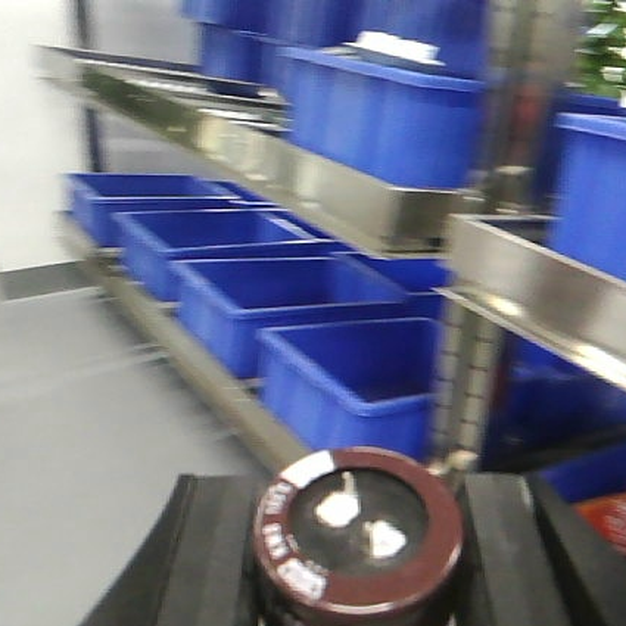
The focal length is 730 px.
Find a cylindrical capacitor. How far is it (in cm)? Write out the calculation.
Position in the image: (355, 529)
Endpoints: (262, 577), (451, 577)
Size in the image = 451 - 262 = 189 px
Real size ≈ 2.6 cm
Depth = focal length * real size / size in the image = 730 * 2.6 / 189 = 10.0 cm
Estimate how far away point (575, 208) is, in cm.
84.7
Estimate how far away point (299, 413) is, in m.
1.379
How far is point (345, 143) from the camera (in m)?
1.127
